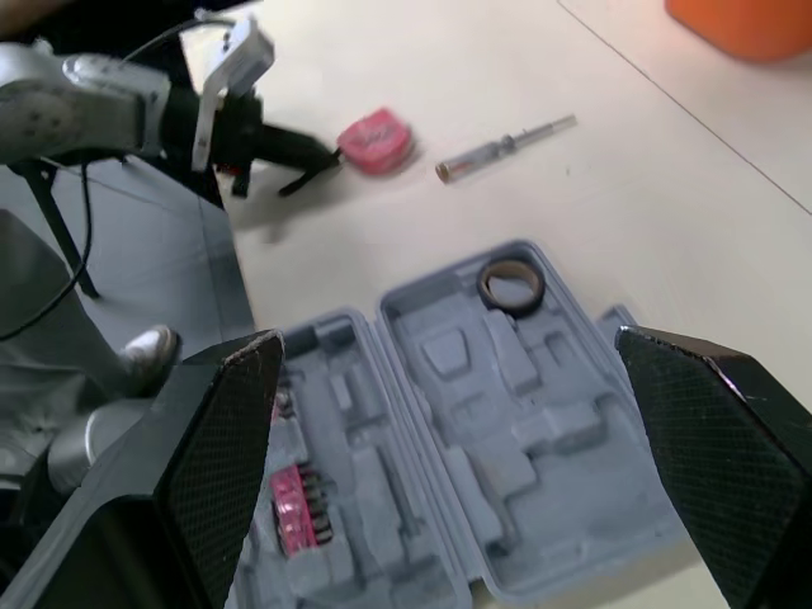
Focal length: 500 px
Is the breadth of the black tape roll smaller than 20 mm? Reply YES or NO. NO
